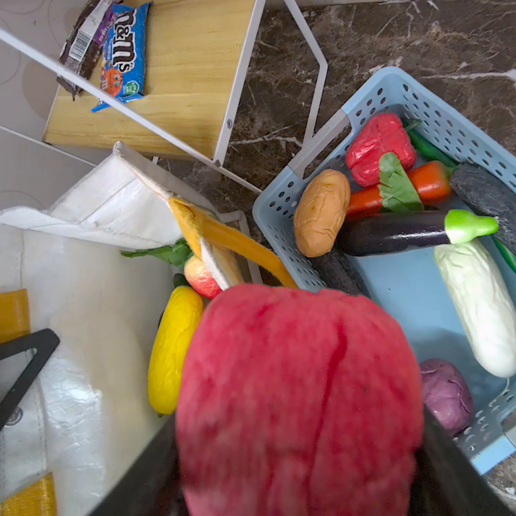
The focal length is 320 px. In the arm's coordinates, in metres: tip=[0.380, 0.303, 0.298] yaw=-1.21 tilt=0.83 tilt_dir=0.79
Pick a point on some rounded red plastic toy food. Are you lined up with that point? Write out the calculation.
Rounded red plastic toy food: at (301, 400)
Going straight down, the gripper lands at: (298, 410)
Offset right in the picture ~ 0.014 m
Offset up in the picture ~ 0.010 m
Picture right, in the arm's axes = (cos(yaw), sin(yaw)) = (cos(-1.21), sin(-1.21)) = (0.353, -0.936)
Picture up, in the arm's axes = (-sin(yaw), cos(yaw)) = (0.936, 0.353)
Move = offset right * picture right + offset up * picture up = 0.014 * (0.353, -0.936) + 0.010 * (0.936, 0.353) = (0.014, -0.010) m
Target = tip + move = (0.380, 0.303) + (0.014, -0.010) = (0.394, 0.293) m
Length of the move = sqrt(0.014**2 + (-0.010)**2) = 0.017 m
Lined up (within 0.02 m)? 0.017 < 0.02, so yes
